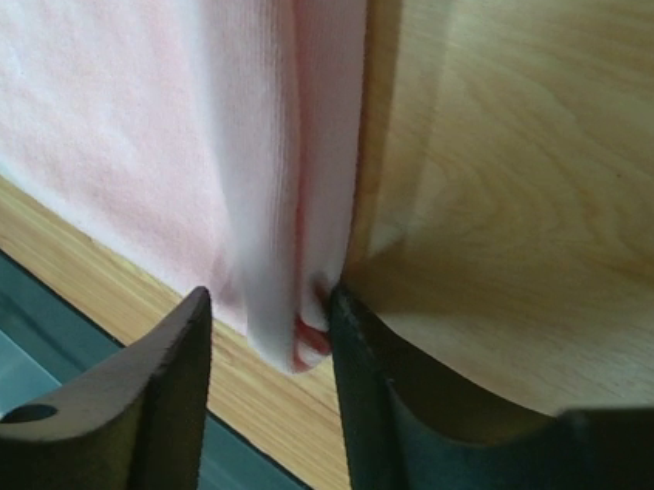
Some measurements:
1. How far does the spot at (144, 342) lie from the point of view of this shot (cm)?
Approximately 10.4 cm
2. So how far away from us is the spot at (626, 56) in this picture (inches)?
Approximately 3.1 in
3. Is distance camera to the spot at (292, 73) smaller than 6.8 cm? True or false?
False
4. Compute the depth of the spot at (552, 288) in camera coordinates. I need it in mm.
Approximately 109 mm
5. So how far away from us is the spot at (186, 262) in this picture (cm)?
Approximately 16.5 cm
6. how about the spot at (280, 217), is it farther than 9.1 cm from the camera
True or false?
True
